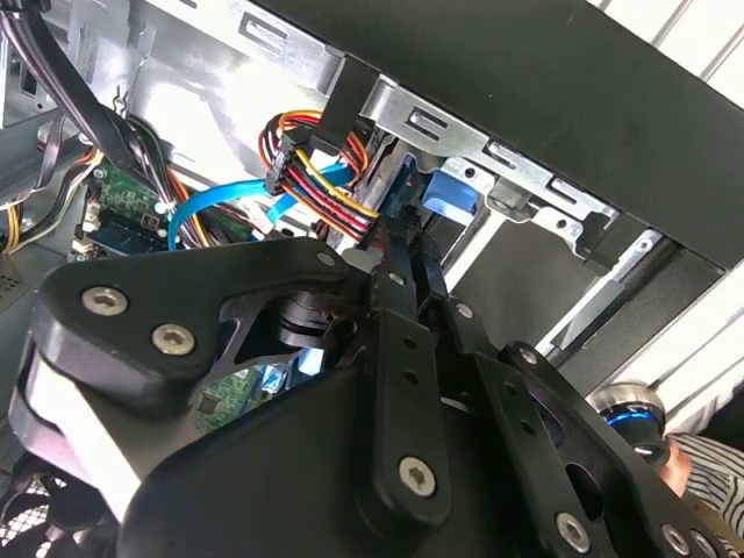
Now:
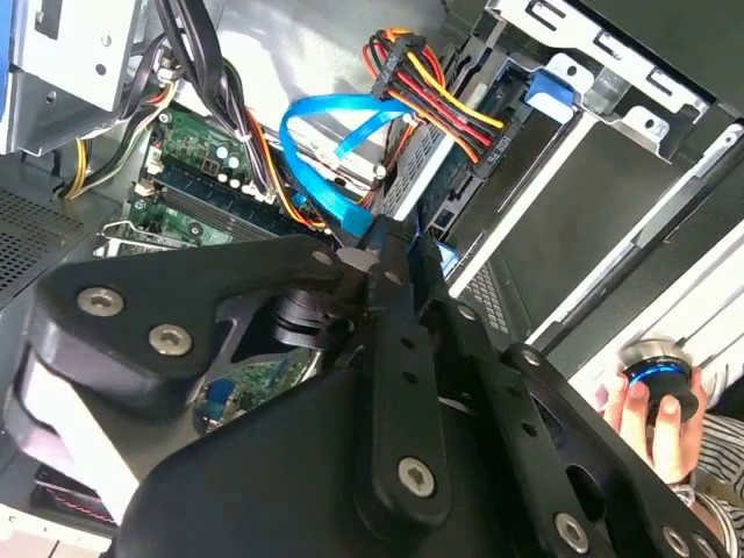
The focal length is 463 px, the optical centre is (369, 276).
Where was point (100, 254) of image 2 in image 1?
hidden
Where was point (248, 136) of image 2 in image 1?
[172, 203]
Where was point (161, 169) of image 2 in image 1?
[96, 226]
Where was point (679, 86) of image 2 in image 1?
[583, 194]
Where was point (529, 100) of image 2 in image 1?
[426, 203]
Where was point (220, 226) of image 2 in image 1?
hidden
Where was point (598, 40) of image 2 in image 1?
[487, 149]
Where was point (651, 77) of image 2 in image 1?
[551, 185]
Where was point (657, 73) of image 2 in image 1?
[557, 182]
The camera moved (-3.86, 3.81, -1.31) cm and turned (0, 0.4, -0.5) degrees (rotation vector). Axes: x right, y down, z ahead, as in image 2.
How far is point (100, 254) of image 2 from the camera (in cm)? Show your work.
Same point in image 1: hidden, so can't triangulate
Depth by eye ≈ 33.5 cm
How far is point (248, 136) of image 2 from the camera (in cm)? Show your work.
Same point in image 1: (172, 203)
Lens distortion: small
With the camera's turn undone = (172, 203) rotated by (0, -0.4, 0.5) degrees = (169, 201)
Shift in x = 169 - 248 = -79 px
Pixels from centre = 169 - 369 = -200 px
Depth = (focal length · move right - pixels from centre · move ahead) / shift = (463 · (-3.86) - (-200) · (-1.31)) / (-79) = (-1787.18 - 262) / (-79) = -2049.18 / (-79) = 25.9 cm
